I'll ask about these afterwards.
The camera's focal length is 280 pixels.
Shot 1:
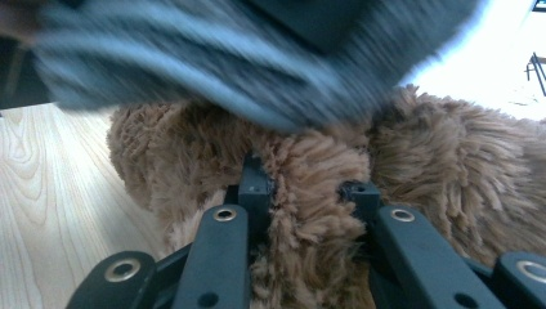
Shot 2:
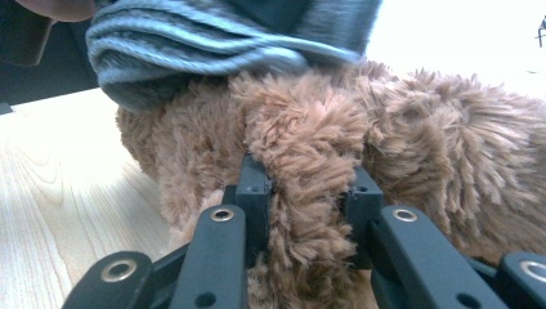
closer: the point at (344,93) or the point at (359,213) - the point at (359,213)
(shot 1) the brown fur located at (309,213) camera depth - 76 millimetres
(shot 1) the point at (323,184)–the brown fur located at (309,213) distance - 9 millimetres
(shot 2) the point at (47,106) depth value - 426 millimetres
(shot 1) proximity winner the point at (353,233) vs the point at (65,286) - the point at (353,233)
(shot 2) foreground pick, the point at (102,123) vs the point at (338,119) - the point at (338,119)
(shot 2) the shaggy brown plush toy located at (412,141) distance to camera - 96 millimetres
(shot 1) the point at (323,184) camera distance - 79 millimetres
